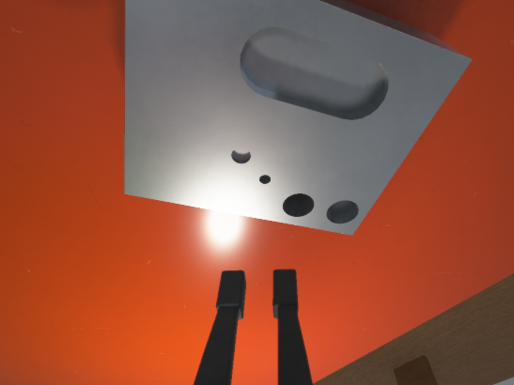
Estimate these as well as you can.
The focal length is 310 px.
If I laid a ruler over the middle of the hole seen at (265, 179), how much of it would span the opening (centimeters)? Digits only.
0.9
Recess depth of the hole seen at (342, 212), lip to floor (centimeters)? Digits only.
1.4
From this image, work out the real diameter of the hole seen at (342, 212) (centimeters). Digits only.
2.9
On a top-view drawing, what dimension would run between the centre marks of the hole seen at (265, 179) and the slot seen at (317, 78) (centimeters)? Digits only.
8.7
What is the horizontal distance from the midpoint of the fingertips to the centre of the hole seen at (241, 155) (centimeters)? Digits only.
2.6
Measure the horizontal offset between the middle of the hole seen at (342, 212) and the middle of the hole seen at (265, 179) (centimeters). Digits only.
7.9
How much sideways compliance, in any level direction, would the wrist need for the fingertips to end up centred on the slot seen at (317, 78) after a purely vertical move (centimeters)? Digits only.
5.2
